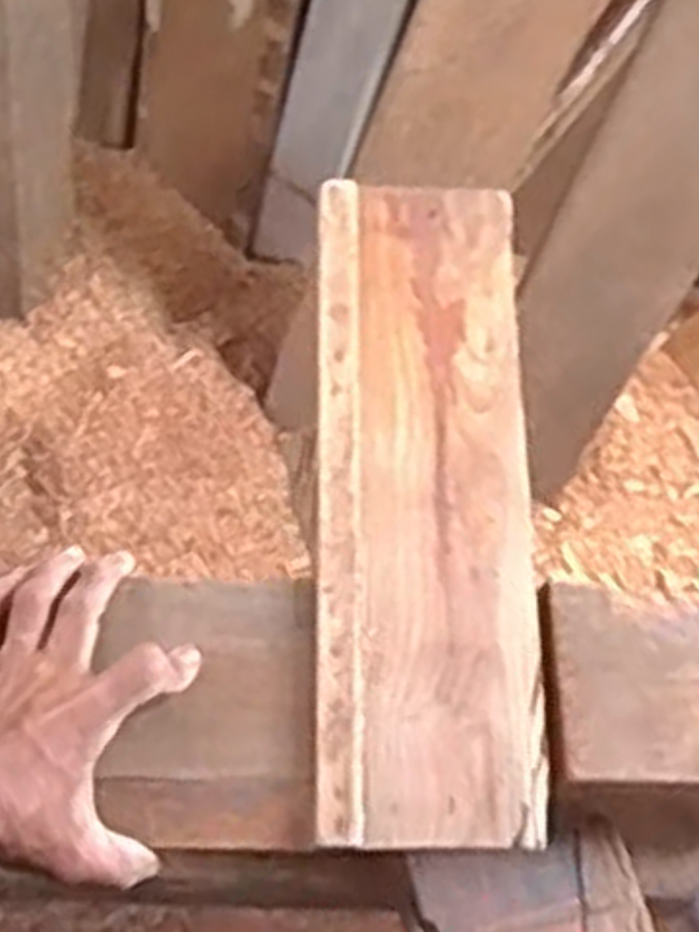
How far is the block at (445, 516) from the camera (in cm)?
79.2
